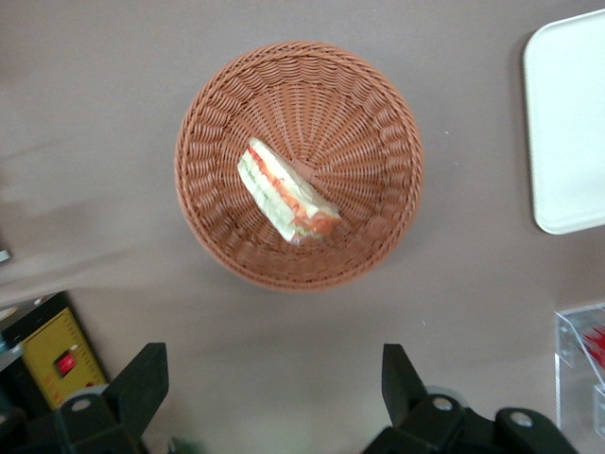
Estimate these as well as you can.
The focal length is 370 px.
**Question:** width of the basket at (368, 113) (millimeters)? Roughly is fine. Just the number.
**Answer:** 288

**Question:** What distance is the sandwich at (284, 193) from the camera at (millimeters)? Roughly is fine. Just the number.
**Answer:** 392

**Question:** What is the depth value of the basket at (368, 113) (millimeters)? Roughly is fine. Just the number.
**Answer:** 455

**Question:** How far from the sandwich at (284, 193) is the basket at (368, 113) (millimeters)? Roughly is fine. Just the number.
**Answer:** 159

